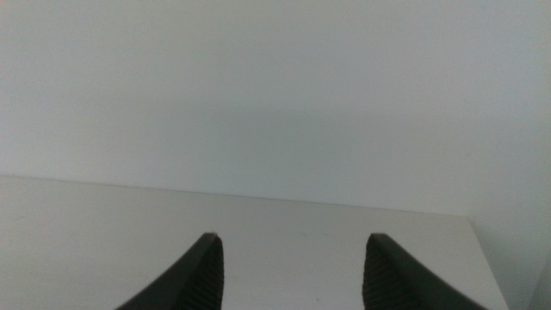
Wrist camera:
Distance of the point at x=523, y=38 from the lens?

about 53.3 centimeters

Which is nearer to the camera, would you say: the point at x=435, y=46 or the point at x=168, y=85?

the point at x=435, y=46

What is the direct line distance between the point at x=348, y=69 and the point at x=435, y=46?

about 12.3 centimeters

I'd like the distance from the camera to the point at x=458, y=169.

about 62.4 centimeters

Compute the depth of the point at x=152, y=17 in camera coordinates.

about 59.7 centimeters

Estimate depth: the point at x=348, y=69.

about 58.7 centimeters

Judging from the image, how far is the point at x=523, y=38 from the point at x=428, y=30?

about 12.7 centimeters

